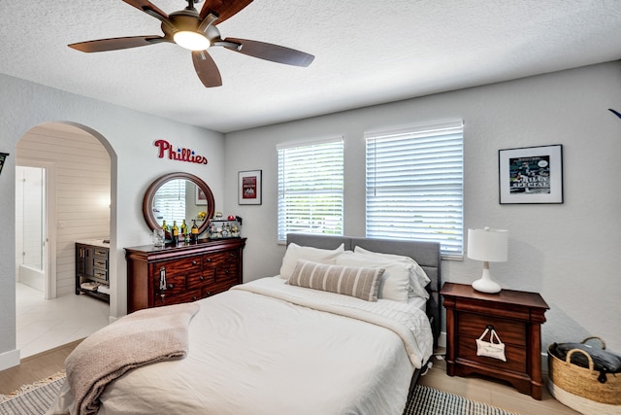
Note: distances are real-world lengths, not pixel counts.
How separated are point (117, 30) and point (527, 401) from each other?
153 inches

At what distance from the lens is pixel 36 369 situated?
2.60m

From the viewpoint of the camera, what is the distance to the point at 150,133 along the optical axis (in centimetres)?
373

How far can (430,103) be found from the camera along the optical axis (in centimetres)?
307

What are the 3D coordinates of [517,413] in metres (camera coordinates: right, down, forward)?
(1.44, 1.43, 2.05)

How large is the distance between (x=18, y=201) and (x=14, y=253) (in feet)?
10.9

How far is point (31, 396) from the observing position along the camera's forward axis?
223cm

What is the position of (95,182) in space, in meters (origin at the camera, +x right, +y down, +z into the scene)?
(-3.71, -0.44, 5.09)

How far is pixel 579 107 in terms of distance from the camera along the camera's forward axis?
2451mm

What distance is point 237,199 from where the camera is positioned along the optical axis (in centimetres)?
458

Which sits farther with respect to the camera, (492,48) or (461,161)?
(461,161)

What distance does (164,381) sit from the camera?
4.58 feet

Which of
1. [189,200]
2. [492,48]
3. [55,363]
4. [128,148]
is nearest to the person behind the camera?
[492,48]

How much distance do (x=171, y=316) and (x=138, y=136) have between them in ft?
8.23

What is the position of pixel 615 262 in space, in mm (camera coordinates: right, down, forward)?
(2408, 436, 2326)

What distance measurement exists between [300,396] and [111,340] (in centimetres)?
118

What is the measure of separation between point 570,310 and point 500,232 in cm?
89

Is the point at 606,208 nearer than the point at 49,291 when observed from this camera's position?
Yes

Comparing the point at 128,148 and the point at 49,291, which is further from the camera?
the point at 49,291

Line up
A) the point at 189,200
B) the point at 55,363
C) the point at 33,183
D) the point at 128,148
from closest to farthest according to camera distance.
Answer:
the point at 55,363, the point at 128,148, the point at 189,200, the point at 33,183

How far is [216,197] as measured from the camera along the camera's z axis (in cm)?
463

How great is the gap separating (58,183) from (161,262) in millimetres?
2756

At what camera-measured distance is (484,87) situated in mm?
2822
